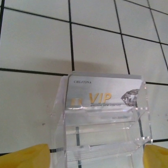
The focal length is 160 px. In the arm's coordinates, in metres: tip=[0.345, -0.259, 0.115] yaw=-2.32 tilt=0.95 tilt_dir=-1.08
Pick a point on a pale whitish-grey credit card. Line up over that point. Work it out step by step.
Pale whitish-grey credit card: at (102, 97)
Where the gripper would land: (67, 156)
Error right in the image ≈ 0.032 m
Error up in the image ≈ 0.060 m
Image right, in the arm's axes = (cos(yaw), sin(yaw)) = (cos(-2.32), sin(-2.32)) = (-0.681, -0.732)
Image up, in the arm's axes = (-sin(yaw), cos(yaw)) = (0.732, -0.681)
Move = error right × image right + error up × image up = 0.032 × (-0.681, -0.732) + 0.060 × (0.732, -0.681) = (0.022, -0.064) m
Target = tip + move = (0.345, -0.259) + (0.022, -0.064) = (0.367, -0.323) m
Distance to move = √(0.022² + (-0.064)²) = 0.068 m
Lined up to begin with (within 0.02 m)? 0.068 ≥ 0.02, so no
